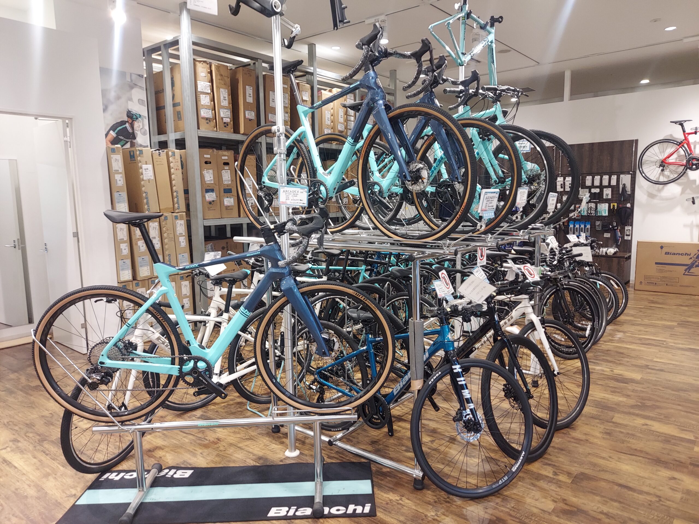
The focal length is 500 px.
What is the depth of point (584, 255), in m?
4.740
